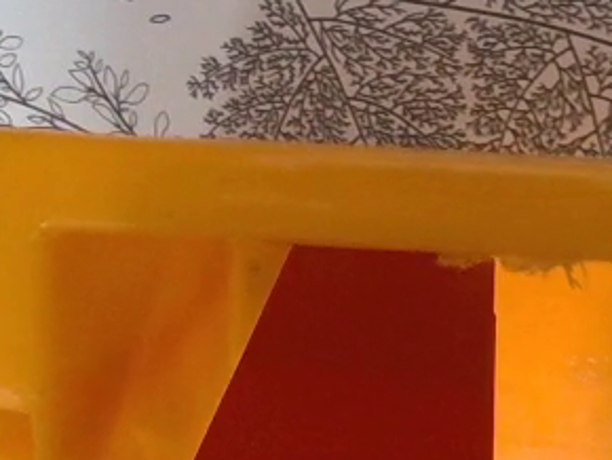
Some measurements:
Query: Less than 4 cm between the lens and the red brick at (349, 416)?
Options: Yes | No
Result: No
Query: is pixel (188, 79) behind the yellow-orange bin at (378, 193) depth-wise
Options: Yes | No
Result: Yes
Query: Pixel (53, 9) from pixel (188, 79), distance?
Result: 3.1 cm
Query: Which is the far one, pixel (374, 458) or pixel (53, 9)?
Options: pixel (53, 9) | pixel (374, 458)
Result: pixel (53, 9)
